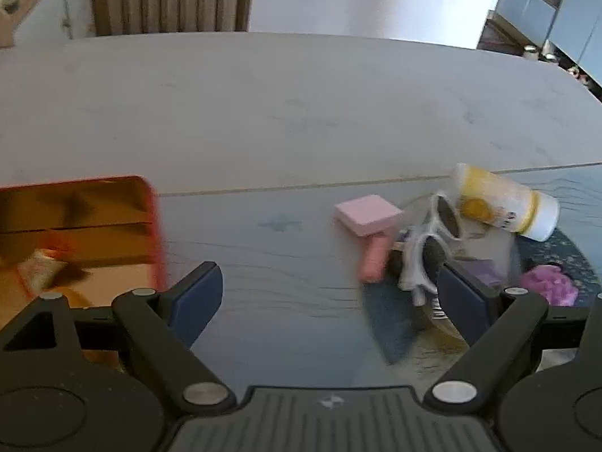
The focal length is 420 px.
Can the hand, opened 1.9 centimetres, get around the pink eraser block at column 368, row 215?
No

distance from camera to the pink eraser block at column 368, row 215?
The distance between the camera and the pink eraser block at column 368, row 215 comes out to 34.5 centimetres.

